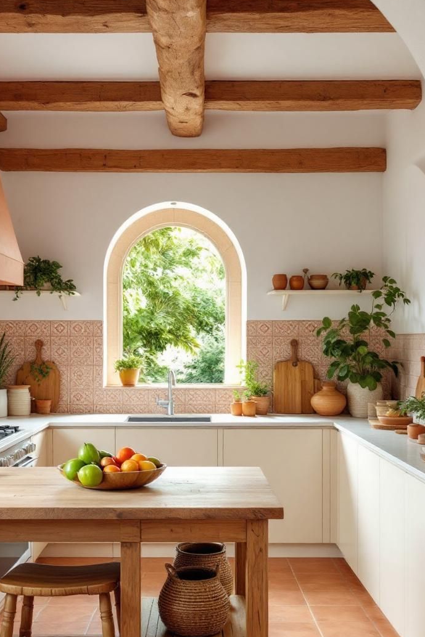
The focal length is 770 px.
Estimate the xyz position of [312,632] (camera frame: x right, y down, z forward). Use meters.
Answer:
(0.50, 1.59, 3.87)

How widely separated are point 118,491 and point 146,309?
3785 mm

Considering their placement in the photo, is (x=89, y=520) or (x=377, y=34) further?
(x=377, y=34)

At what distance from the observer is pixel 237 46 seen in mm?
4244

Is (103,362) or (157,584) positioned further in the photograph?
(103,362)

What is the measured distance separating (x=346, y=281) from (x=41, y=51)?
2.58 metres

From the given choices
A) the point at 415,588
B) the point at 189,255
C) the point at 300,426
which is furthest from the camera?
the point at 189,255

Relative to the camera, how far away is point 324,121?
566 centimetres

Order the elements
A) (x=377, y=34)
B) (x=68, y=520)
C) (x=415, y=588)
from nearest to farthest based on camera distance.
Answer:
1. (x=68, y=520)
2. (x=415, y=588)
3. (x=377, y=34)

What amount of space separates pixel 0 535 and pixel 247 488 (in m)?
0.98

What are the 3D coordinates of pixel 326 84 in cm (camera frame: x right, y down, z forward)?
(71, -146, 479)

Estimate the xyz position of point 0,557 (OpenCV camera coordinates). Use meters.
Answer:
(-1.06, 1.20, 3.81)

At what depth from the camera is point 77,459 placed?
10.1 ft

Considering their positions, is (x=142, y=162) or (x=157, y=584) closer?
(x=157, y=584)

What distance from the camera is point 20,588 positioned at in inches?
114

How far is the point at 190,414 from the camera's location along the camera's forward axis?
18.6 feet

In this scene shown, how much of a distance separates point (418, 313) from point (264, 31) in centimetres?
214

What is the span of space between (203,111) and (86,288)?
1532 mm

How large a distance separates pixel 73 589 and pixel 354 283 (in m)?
3.32

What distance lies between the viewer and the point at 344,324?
219 inches

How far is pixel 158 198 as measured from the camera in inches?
223

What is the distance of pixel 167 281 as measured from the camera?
664 cm

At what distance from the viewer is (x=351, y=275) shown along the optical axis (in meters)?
5.51
